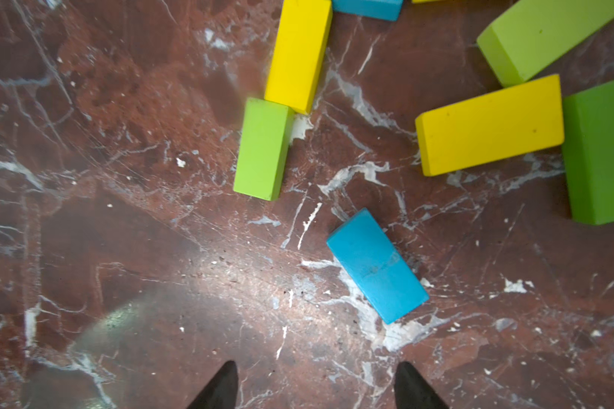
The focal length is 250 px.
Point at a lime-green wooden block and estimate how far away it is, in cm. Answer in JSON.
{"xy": [538, 29], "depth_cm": 11.4}
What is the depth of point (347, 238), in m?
0.14
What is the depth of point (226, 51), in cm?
15.1
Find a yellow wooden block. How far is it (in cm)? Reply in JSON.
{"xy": [508, 123], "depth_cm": 12.2}
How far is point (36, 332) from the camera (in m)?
0.21
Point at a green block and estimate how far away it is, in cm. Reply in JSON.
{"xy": [267, 116], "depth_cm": 14.2}
